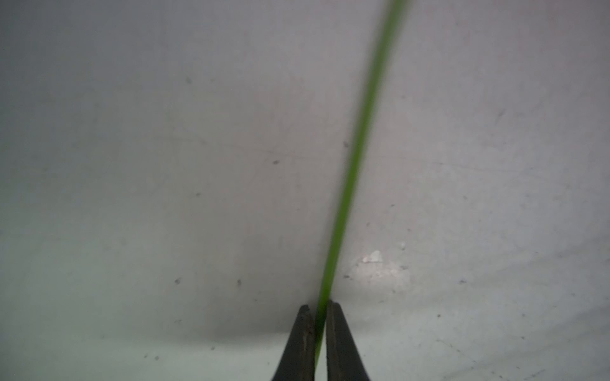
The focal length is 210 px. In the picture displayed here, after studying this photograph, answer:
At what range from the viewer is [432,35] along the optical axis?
0.231 feet

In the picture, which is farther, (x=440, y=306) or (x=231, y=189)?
(x=440, y=306)

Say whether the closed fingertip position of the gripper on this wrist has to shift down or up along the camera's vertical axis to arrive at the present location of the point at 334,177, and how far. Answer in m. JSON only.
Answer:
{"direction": "up", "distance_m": 0.055}

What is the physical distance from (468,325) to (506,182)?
2.57 inches

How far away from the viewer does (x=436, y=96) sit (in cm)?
7.5

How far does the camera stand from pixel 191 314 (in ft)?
0.287

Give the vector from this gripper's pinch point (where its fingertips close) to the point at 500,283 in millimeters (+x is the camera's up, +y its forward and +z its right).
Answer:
(11, 2, 85)

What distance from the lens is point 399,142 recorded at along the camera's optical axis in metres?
0.078

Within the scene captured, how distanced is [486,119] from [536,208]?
4.4 centimetres

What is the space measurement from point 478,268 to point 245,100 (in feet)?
0.377

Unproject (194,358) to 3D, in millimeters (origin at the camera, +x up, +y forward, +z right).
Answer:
(-68, 92, -52)

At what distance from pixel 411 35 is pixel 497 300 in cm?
11.3

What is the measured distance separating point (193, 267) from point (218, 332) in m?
0.030

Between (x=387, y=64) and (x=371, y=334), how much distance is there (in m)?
0.105

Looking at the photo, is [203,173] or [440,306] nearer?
[203,173]

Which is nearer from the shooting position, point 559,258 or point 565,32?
point 565,32

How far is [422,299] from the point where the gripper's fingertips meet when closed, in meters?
0.049

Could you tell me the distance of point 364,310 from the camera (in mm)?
95

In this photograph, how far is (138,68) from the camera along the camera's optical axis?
66 millimetres

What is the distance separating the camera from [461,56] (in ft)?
0.239

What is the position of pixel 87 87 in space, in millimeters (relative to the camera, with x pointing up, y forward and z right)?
(30, 66, -70)

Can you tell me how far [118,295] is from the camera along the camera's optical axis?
8.3cm

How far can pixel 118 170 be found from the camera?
0.072 meters

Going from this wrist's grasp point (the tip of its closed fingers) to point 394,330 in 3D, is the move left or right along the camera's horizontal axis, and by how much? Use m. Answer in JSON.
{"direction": "right", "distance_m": 0.037}

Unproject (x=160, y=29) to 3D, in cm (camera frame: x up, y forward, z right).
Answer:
(4.5, 6.4, -4.6)
